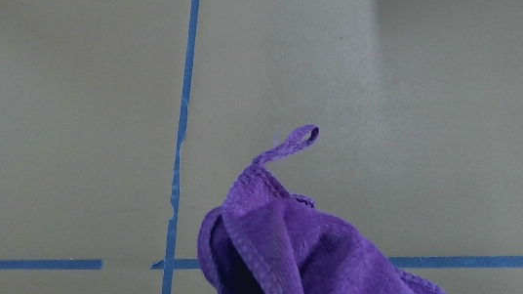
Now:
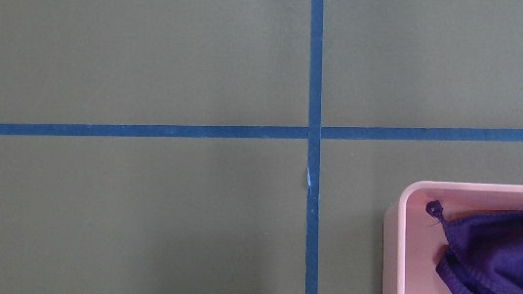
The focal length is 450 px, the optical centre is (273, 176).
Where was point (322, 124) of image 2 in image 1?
out of view
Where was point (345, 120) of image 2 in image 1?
out of view
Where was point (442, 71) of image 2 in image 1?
out of view
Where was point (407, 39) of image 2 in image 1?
out of view
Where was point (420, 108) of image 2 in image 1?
out of view
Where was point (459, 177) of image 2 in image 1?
out of view
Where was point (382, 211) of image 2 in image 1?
out of view
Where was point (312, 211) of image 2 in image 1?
out of view
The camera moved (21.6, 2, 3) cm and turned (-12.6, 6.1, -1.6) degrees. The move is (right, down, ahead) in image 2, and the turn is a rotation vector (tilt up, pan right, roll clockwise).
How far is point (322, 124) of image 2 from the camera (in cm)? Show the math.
Match in image 1: out of view, so can't triangulate
Estimated depth: about 37.2 cm
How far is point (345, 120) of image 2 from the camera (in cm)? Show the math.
Match in image 1: out of view, so can't triangulate
Estimated depth: about 37.1 cm
